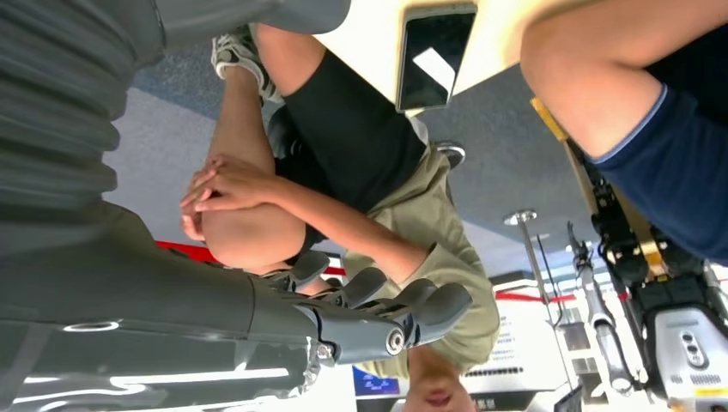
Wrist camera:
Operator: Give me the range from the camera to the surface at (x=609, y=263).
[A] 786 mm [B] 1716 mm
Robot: B
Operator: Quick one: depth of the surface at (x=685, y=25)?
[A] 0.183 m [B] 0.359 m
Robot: B
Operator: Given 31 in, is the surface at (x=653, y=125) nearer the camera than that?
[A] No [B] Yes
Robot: B
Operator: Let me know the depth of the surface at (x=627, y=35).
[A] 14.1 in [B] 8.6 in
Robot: A
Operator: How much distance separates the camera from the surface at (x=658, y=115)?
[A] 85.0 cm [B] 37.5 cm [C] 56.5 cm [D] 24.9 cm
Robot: B
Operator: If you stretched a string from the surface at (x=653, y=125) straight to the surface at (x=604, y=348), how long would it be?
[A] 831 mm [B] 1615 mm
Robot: B
